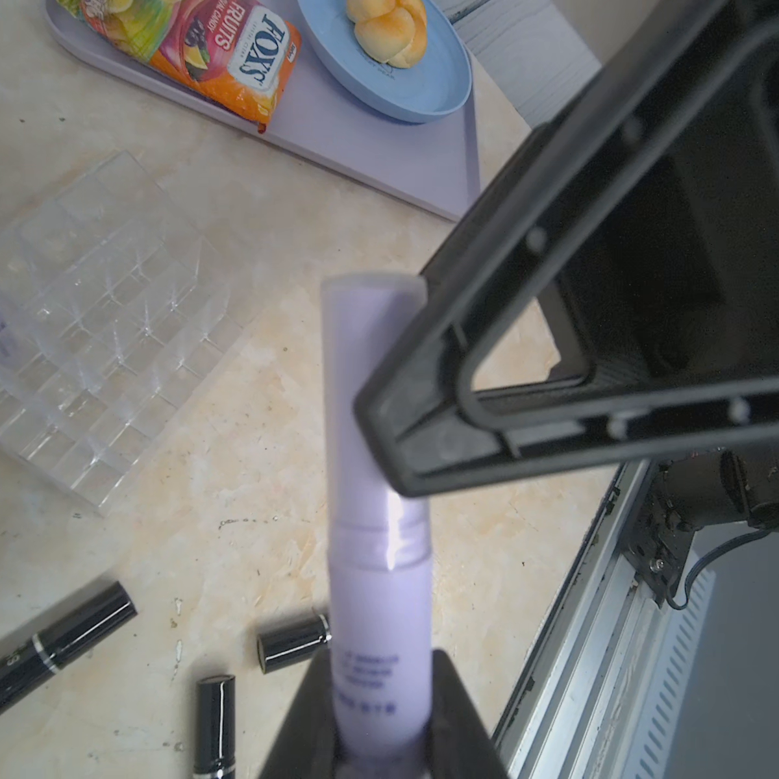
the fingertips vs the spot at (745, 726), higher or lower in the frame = higher
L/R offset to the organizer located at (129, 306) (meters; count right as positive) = -0.149
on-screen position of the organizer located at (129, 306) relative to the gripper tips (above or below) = above
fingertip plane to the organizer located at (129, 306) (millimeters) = 210
